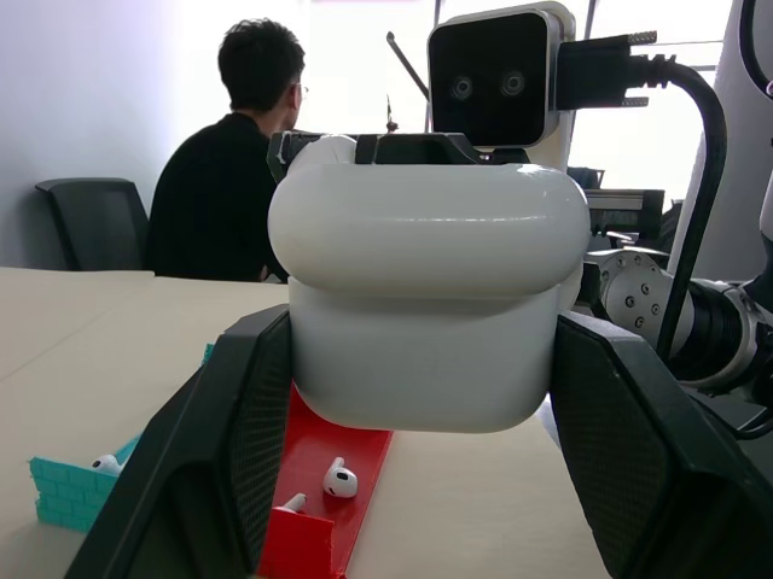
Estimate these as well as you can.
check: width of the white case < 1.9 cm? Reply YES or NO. NO.
